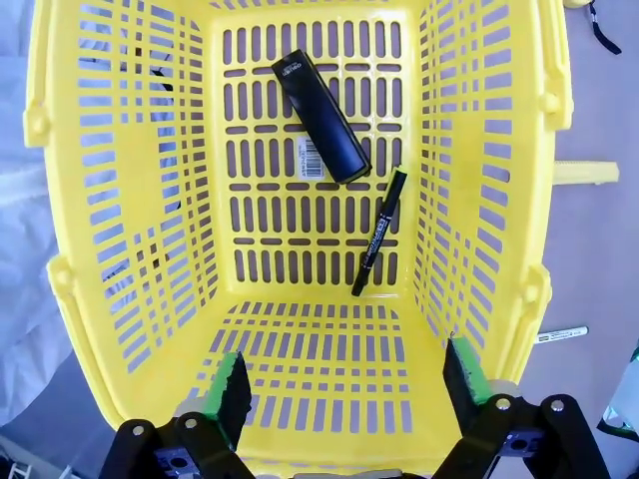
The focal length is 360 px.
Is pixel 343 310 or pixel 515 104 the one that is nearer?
pixel 515 104

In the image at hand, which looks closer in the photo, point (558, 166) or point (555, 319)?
point (558, 166)

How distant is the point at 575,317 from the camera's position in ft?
1.15

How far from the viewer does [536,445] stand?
7.9 centimetres

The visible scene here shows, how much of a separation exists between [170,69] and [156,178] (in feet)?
0.29

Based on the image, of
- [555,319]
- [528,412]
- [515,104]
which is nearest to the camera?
[528,412]

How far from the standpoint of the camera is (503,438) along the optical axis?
7.6cm

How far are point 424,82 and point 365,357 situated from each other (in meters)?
0.23

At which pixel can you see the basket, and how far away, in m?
(556,59), 0.112 m

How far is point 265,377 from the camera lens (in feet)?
0.87

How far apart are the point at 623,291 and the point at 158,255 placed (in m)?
0.51

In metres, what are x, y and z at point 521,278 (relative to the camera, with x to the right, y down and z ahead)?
(0.096, 0.017, 0.150)

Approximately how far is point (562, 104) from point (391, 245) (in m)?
0.23

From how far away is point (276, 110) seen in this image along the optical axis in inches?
12.12

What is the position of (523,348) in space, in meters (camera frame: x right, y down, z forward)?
(0.103, 0.053, 0.155)

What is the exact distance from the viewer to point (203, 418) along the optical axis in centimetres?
9.6

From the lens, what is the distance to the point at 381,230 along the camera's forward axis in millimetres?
316

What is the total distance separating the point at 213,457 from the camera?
80mm
